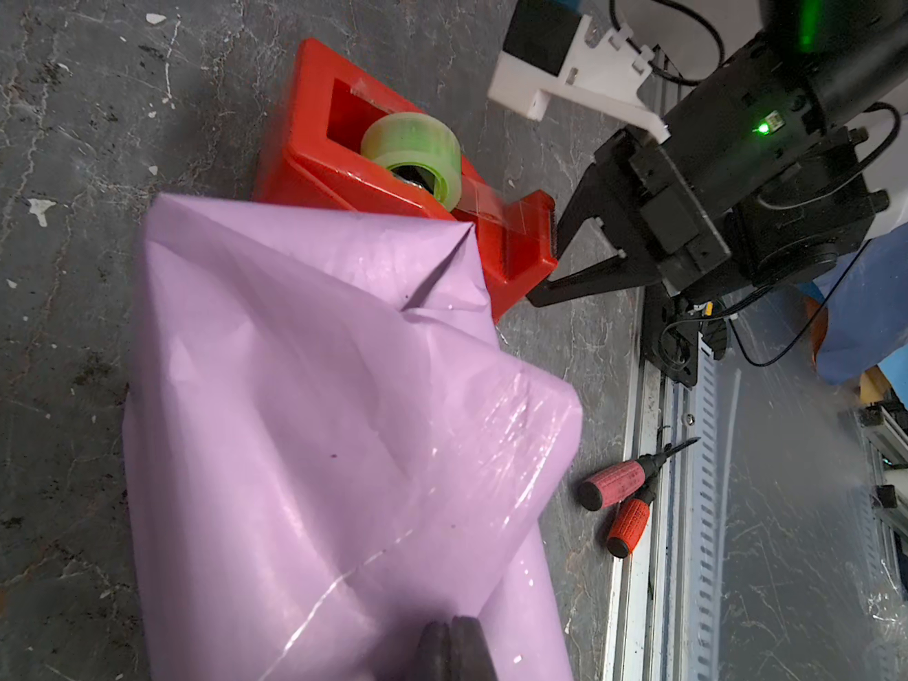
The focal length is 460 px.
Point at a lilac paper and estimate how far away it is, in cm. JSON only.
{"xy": [349, 453], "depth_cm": 8.8}
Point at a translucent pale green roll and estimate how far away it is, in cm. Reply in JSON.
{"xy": [408, 141], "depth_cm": 19.8}
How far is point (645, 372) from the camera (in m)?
0.396
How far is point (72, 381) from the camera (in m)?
0.175
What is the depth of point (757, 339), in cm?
53.6
